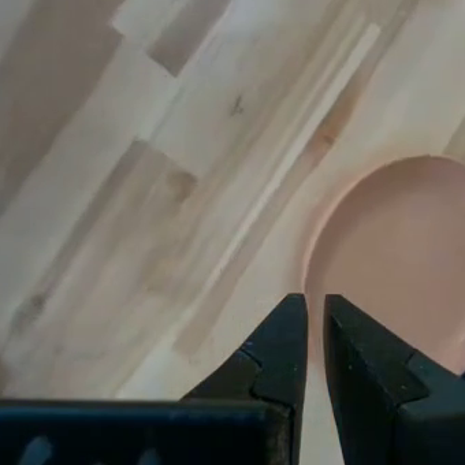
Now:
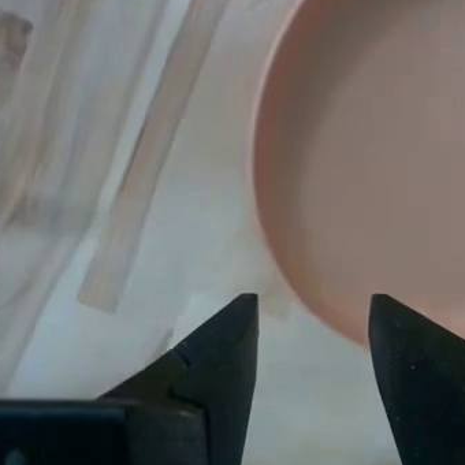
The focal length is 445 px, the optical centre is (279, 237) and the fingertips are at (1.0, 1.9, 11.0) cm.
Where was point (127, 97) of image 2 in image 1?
[238, 224]
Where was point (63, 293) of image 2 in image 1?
[166, 341]
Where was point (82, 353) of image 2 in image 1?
[162, 388]
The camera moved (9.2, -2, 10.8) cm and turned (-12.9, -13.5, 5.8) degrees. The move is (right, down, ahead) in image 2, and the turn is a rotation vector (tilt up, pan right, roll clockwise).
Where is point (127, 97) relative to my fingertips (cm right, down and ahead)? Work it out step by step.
In image 1: (238, 224)
Lens distortion: small
Corrected for the turn = (238, 224) rotated by (12.9, 13.5, -5.8) degrees = (338, 120)
Shift in x = 338 - 127 = 211 px
Pixels from centre = 338 - 279 = 59 px
Depth = (focal length * move right - pixels from centre * move ahead) / shift = (445 * 9.2 - 59 * 10.8) / 211 = (4094 - 637.2) / 211 = 3456.8 / 211 = 16.4 cm
Right of the camera = (x - centre x) * depth / focal length = (127 - 279) * 16.4 / 445 = -5.6 cm
Down from the camera = (y - centre y) * depth / focal length = (97 - 237) * 16.4 / 445 = -5.2 cm
Offset = (right, down, depth) - fingertips = (-5.6, -5.2, 16.4) - (1.0, 1.9, 11.0) = (-6.6, -7.1, 5.4) cm
If I closed now, would that point be between the fingertips? no
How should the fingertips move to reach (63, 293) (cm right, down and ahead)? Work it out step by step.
In image 1: (166, 341)
Lens distortion: small
Corrected for the turn = (166, 341) rotated by (12.9, 13.5, -5.8) degrees = (280, 242)
Shift in x = 280 - 63 = 217 px
Pixels from centre = 280 - 279 = 1 px
Depth = (focal length * move right - pixels from centre * move ahead) / shift = (445 * 9.2 - 1 * 10.8) / 217 = (4094 - 10.8) / 217 = 4083.2 / 217 = 18.8 cm
Right of the camera = (x - centre x) * depth / focal length = (63 - 279) * 18.8 / 445 = -9.1 cm
Down from the camera = (y - centre y) * depth / focal length = (293 - 237) * 18.8 / 445 = 2.4 cm
Offset = (right, down, depth) - fingertips = (-9.1, 2.4, 18.8) - (1.0, 1.9, 11.0) = (-10.1, 0.5, 7.8) cm
If I closed now, would that point be between the fingertips? no
